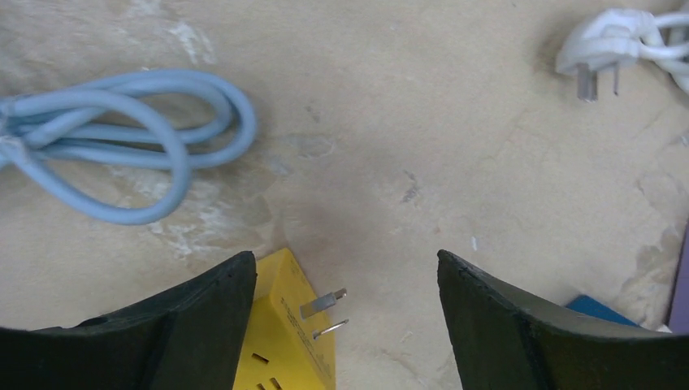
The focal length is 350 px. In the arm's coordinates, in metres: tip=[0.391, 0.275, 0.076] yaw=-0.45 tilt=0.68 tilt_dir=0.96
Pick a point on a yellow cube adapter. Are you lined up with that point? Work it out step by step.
Yellow cube adapter: pixel (288, 347)
Going straight down, the gripper lands at: (334, 231)
Offset right in the image ≈ -0.025 m
Offset up in the image ≈ -0.029 m
Image right, in the arm's axes = (cos(yaw), sin(yaw)) = (cos(-0.45), sin(-0.45)) = (0.900, -0.435)
Image up, in the arm's axes = (-sin(yaw), cos(yaw)) = (0.435, 0.900)
Move = offset right × image right + offset up × image up = -0.025 × (0.900, -0.435) + (-0.029) × (0.435, 0.900) = (-0.035, -0.015) m
Target = tip + move = (0.391, 0.275) + (-0.035, -0.015) = (0.356, 0.260) m
Distance to move = √((-0.035)² + (-0.015)²) = 0.038 m
Lined up (within 0.02 m)? 0.038 ≥ 0.02, so no
